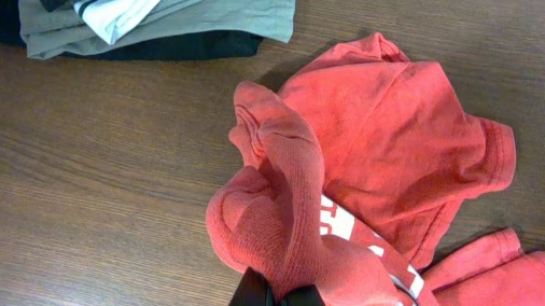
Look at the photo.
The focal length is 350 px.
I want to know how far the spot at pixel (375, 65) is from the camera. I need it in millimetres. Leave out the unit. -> 320
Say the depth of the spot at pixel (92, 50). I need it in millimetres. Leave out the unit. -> 346
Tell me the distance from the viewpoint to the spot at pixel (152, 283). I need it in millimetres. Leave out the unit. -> 320
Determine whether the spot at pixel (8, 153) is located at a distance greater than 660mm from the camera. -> no
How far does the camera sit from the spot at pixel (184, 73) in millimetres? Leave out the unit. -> 357
